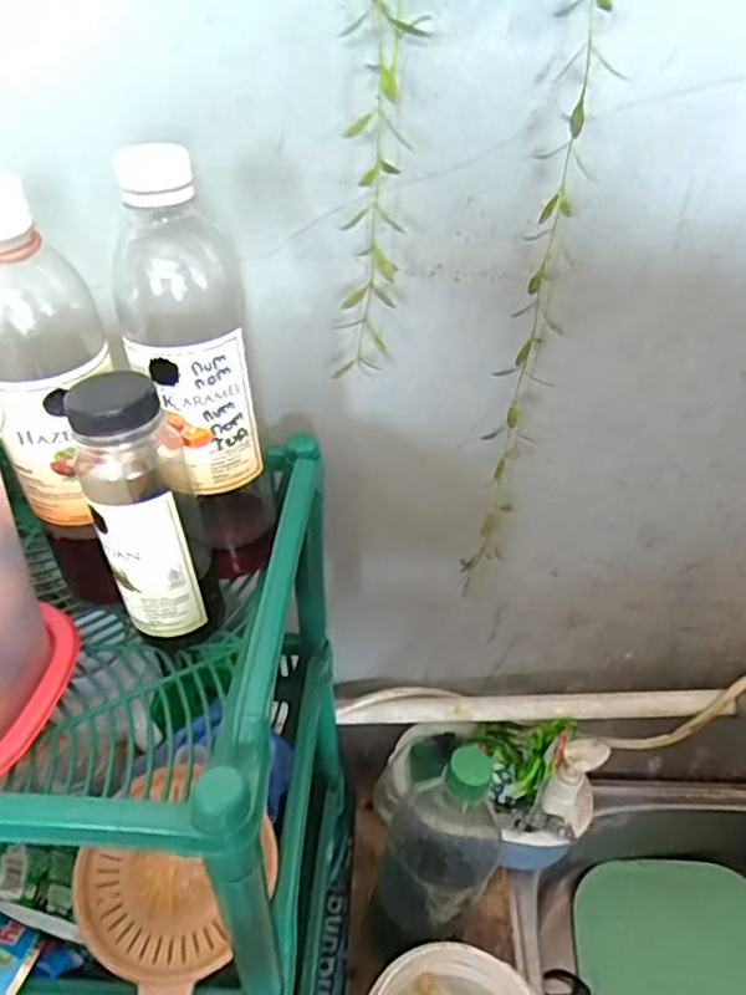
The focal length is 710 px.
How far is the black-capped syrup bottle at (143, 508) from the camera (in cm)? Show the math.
Edge pixels: (105, 372), (178, 645)
Actual size ≈ 14.4 cm
Size in pixels = √((178 - 105)² + (645 - 372)²) = 283 px
Depth = focal length × actual size / size in pixels = 710 × 14.4 / 283 = 36.1 cm
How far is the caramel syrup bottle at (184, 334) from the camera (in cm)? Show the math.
Edge pixels: (156, 142), (220, 578)
Actual size ≈ 23.7 cm
Size in pixels = √((220 - 156)² + (578 - 142)²) = 441 px
Depth = focal length × actual size / size in pixels = 710 × 23.7 / 441 = 38.2 cm
